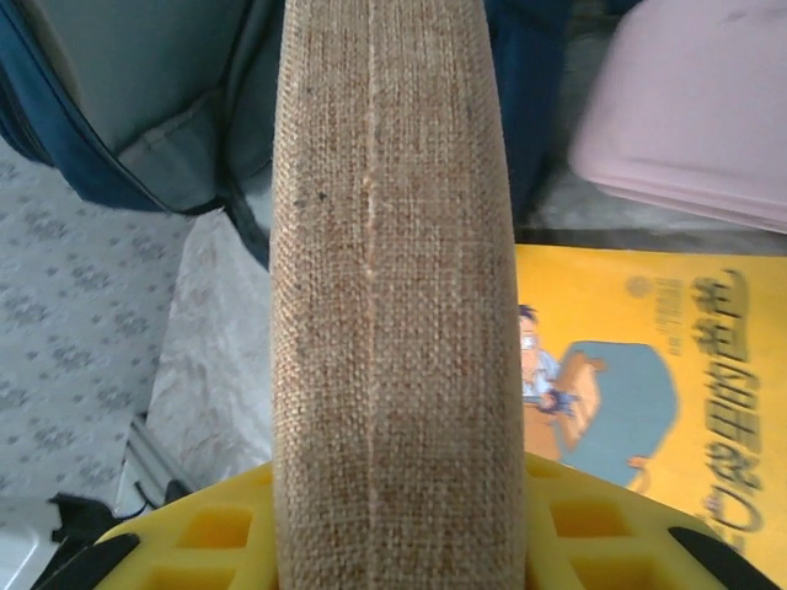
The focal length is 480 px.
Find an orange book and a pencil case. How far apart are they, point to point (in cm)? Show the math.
Orange book: pixel (652, 369), depth ≈ 20.1 cm
Pencil case: pixel (394, 307), depth ≈ 5.8 cm
Difference across the image ≈ 11.2 cm
Depth difference = 20.1 - 5.8 = 14.3 cm
Total distance = √(difference across the image² + depth difference²) = √(11.2² + 14.3²) = 18.2 cm
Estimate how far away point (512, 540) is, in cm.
5.5
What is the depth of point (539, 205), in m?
0.27
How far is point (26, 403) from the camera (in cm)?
64.8
